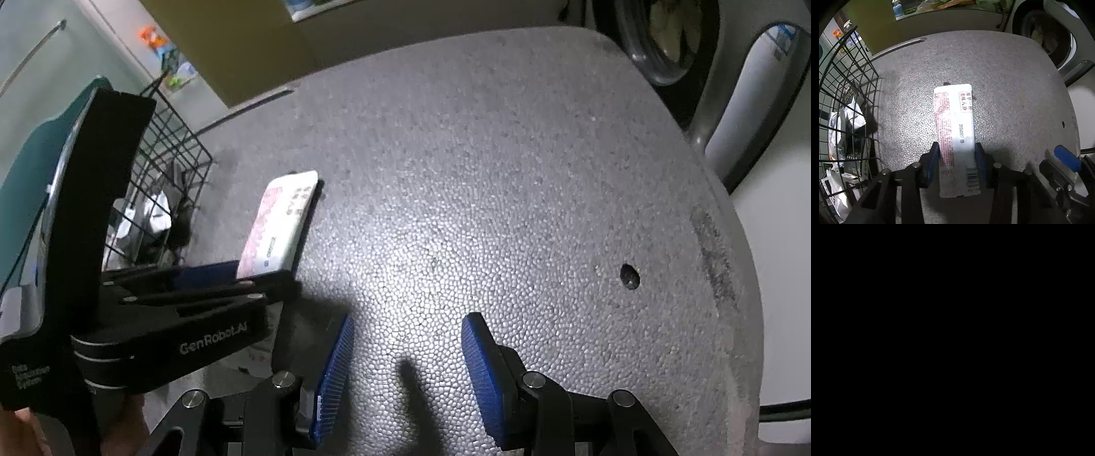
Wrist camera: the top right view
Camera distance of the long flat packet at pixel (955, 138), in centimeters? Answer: 12.6cm
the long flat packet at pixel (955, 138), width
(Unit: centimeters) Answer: 4.3cm
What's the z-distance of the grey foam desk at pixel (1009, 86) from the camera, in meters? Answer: 0.165m
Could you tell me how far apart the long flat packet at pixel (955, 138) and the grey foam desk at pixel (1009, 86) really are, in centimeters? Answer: 12.9cm
